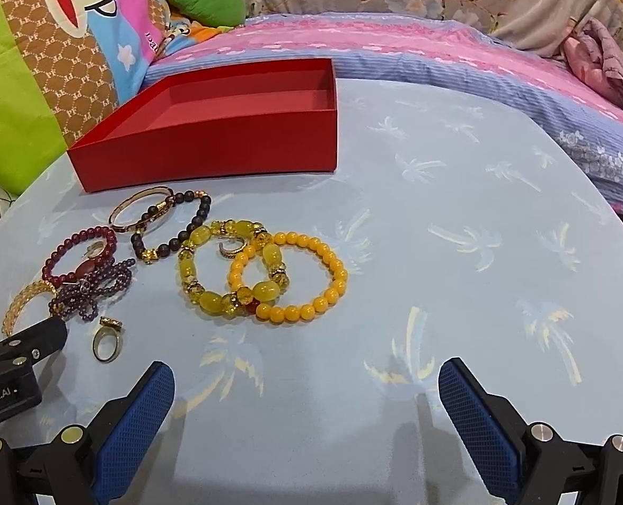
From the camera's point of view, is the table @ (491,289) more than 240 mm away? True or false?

False

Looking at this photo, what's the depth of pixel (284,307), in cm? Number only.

16.5

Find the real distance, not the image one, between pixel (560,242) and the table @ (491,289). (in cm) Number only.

9.1

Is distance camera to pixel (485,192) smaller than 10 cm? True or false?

False

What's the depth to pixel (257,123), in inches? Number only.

8.7

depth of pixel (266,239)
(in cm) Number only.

18.8

